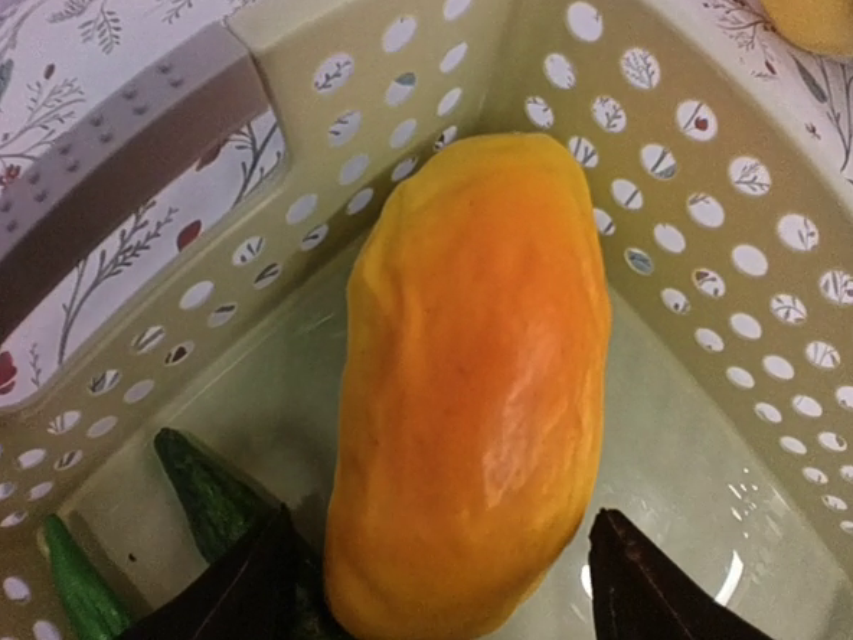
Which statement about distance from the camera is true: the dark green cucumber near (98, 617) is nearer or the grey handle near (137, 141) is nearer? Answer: the grey handle is nearer
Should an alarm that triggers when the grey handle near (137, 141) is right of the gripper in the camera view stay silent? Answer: yes
